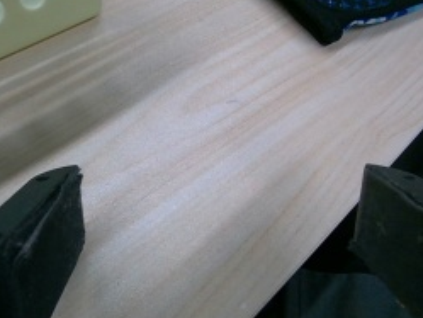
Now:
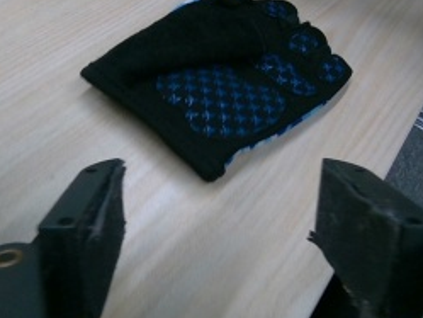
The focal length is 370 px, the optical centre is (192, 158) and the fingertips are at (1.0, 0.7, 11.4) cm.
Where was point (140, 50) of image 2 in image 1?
out of view
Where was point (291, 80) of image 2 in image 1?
out of view
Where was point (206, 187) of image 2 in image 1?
[323, 48]
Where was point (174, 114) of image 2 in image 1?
out of view
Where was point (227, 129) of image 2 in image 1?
[345, 4]
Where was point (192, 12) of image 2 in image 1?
out of view
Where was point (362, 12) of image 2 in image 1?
out of view
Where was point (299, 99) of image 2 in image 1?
out of view
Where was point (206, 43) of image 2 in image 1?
out of view
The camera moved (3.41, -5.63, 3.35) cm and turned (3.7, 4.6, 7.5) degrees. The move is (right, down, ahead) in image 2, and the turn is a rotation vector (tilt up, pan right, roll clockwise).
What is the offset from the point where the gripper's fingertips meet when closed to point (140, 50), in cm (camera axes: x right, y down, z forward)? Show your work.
Match in image 1: out of view, so can't triangulate
Depth ≈ 15.9 cm
Right of the camera = (x - centre x) × depth / focal length = (140 - 192) × 15.9 / 370 = -2.2 cm
Down from the camera = (y - centre y) × depth / focal length = (50 - 158) × 15.9 / 370 = -4.6 cm
From the fingertips = (right, down, depth) - fingertips = (-2.2, -4.6, 15.9) - (1.0, 0.7, 11.4) = (-3.2, -5.3, 4.5) cm
Between the fingers? no
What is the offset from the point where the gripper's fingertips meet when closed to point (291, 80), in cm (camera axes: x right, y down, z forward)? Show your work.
Match in image 1: out of view, so can't triangulate
Depth ≈ 17.0 cm
Right of the camera = (x - centre x) × depth / focal length = (291 - 192) × 17.0 / 370 = 4.5 cm
Down from the camera = (y - centre y) × depth / focal length = (80 - 158) × 17.0 / 370 = -3.6 cm
From the fingertips = (right, down, depth) - fingertips = (4.5, -3.6, 17.0) - (1.0, 0.7, 11.4) = (3.5, -4.3, 5.6) cm
Between the fingers? no
